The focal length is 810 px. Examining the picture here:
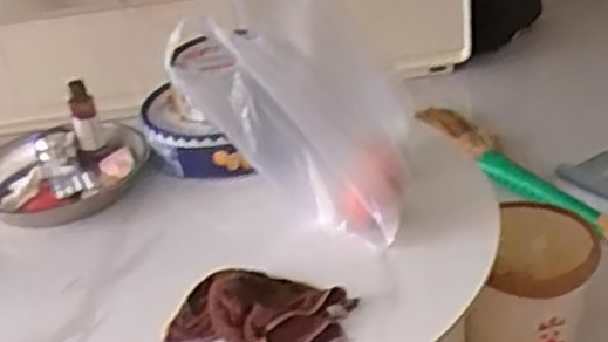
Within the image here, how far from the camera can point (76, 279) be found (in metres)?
1.118

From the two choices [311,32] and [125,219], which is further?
[125,219]

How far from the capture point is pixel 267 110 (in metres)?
1.081

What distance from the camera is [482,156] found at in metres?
1.929

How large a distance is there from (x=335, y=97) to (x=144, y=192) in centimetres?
32.1

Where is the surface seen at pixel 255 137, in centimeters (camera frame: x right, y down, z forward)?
(-6.3, -4.4, 107.8)

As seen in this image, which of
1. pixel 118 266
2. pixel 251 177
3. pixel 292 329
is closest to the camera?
pixel 292 329

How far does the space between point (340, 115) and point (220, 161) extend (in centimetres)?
20.8

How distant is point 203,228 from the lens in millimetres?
1144

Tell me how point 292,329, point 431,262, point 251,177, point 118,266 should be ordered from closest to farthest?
point 292,329, point 431,262, point 118,266, point 251,177

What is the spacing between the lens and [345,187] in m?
1.086

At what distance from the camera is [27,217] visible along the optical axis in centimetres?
118.1

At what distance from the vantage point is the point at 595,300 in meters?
1.578

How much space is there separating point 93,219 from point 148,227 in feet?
0.292

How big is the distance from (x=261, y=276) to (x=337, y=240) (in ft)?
0.395

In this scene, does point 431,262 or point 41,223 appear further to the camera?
point 41,223

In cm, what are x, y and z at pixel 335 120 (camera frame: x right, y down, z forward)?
(4.5, -7.3, 115.4)

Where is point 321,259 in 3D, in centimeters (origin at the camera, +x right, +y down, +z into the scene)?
(2.3, 11.7, 106.8)

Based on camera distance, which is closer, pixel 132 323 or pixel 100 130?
pixel 132 323

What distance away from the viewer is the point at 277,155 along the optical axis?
1077 mm

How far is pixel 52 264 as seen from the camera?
45.42 inches

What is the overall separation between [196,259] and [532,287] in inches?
20.26
